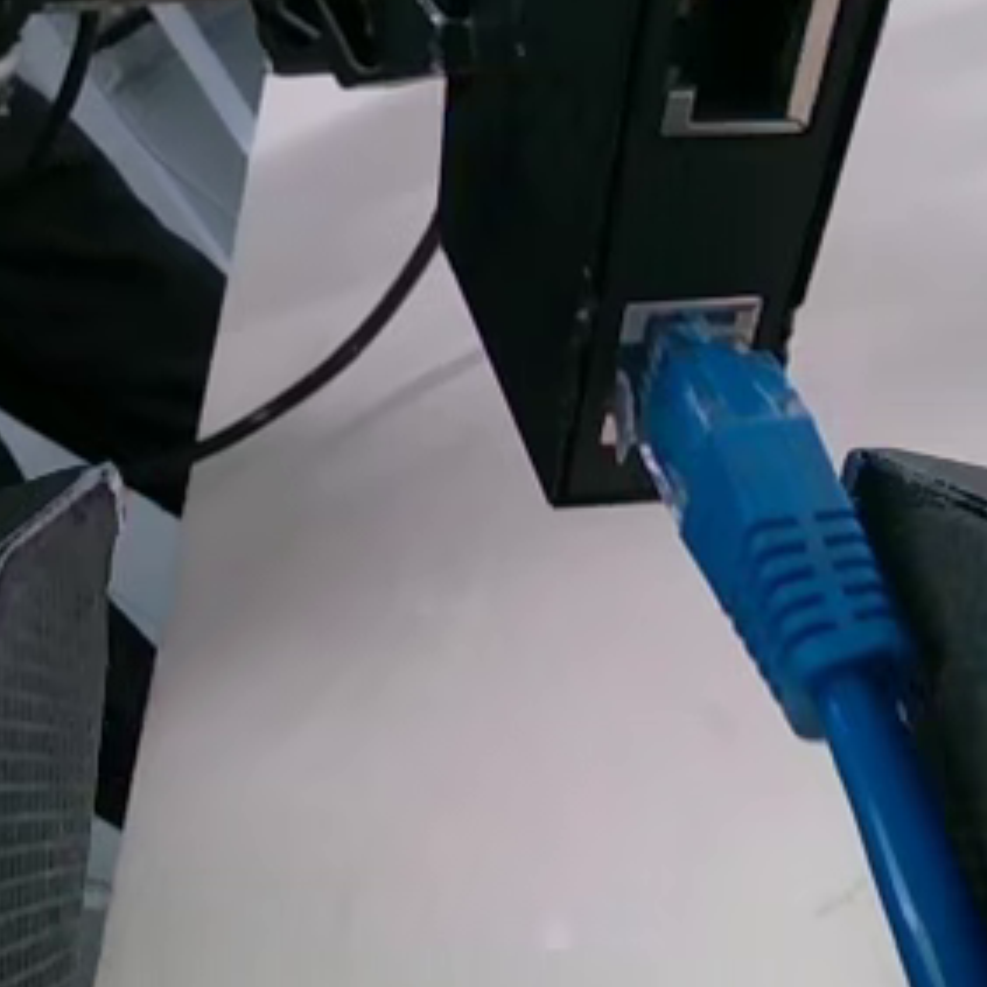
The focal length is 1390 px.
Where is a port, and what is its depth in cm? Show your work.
Pixel: (754, 29)
Endpoints: (676, 24), (829, 45)
Span in the image = √((829 − 676)² + (45 − 24)²) = 154 px
Real span ≈ 1.1 cm
Depth = focal length × real span / span in the image = 1390 × 1.1 / 154 = 9.9 cm
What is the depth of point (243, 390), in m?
0.385
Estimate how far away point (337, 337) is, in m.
0.381
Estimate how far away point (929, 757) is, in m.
0.088
